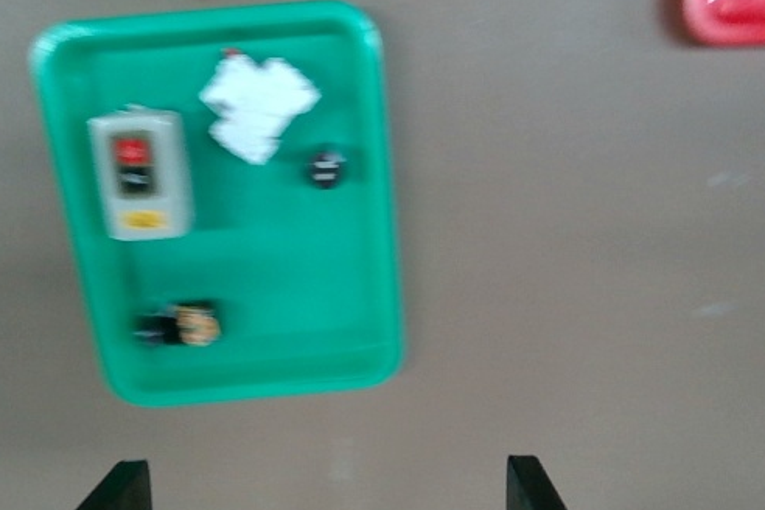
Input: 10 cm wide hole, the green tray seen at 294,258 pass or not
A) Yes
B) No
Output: B
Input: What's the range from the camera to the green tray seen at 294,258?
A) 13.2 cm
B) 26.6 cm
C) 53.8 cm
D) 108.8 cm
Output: C
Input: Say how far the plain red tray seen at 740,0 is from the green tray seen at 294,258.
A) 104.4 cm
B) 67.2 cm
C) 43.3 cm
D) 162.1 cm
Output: C
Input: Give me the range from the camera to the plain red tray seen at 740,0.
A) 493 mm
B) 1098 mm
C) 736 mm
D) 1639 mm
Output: A
